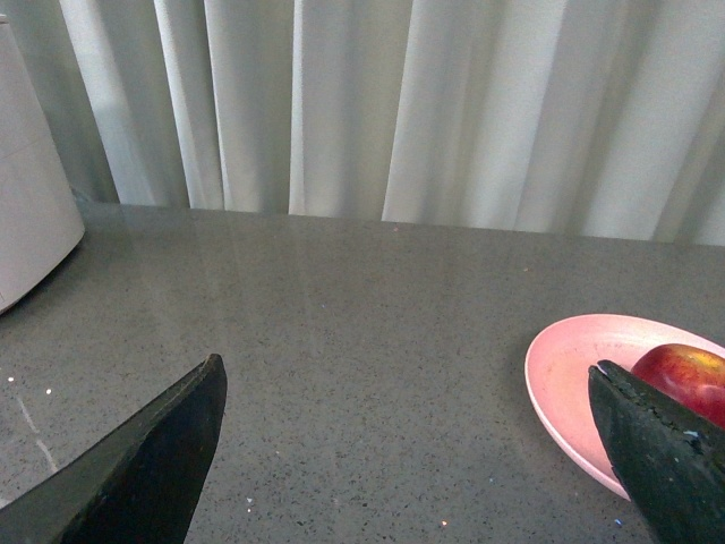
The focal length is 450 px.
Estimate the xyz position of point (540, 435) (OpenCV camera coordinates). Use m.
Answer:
(0.150, 0.131, 0.376)

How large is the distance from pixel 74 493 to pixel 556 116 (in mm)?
667

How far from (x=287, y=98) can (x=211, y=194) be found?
0.687 feet

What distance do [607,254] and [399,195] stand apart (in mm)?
317

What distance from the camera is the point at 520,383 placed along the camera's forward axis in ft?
1.40

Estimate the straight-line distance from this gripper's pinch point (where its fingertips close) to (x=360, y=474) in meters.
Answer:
0.27

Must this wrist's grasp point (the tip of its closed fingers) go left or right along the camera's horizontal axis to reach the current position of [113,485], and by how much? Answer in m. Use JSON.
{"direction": "left", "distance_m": 0.044}

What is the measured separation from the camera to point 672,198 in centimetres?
65.9

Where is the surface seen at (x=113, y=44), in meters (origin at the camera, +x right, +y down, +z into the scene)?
(-0.347, -0.327, 0.626)

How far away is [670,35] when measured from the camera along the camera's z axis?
1.790 feet

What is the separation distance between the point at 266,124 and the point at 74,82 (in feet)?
1.04

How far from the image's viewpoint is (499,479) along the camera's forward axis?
1.119 feet

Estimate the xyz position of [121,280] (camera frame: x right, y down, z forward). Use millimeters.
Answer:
(-311, 2, 583)

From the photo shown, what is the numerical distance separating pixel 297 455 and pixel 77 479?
314 millimetres

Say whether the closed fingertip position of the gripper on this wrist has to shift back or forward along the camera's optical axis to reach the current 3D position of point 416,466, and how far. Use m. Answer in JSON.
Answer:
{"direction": "forward", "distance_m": 0.248}

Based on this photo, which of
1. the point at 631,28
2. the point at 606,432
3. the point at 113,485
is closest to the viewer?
the point at 113,485

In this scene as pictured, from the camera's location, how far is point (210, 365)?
0.308 feet

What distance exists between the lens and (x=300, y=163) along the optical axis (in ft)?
2.26

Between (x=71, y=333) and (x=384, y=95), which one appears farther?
(x=384, y=95)

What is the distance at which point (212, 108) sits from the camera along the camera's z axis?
0.67 m

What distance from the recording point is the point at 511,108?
60.9cm

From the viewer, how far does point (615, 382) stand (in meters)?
0.09

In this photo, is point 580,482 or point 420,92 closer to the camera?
point 580,482

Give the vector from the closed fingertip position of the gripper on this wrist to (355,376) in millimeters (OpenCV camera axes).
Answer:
(-15, 72, 331)

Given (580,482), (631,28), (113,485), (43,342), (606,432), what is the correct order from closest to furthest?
(113,485), (606,432), (580,482), (43,342), (631,28)

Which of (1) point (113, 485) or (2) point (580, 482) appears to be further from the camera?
(2) point (580, 482)

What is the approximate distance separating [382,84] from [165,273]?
0.40 m
